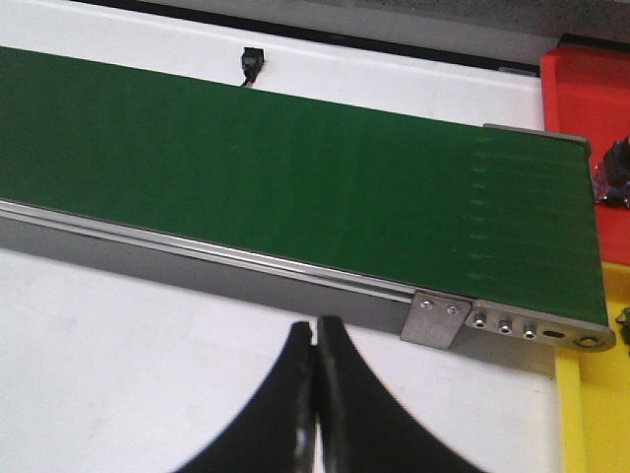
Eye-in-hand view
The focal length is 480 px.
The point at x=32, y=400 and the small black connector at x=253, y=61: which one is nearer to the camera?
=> point at x=32, y=400
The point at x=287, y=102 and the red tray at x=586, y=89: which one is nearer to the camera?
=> point at x=287, y=102
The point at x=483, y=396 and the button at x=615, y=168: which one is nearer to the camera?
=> point at x=483, y=396
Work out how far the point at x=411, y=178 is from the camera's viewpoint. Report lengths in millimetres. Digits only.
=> 339
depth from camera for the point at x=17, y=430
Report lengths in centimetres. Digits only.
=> 30.6
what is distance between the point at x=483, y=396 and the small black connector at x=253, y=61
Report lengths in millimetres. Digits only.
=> 377
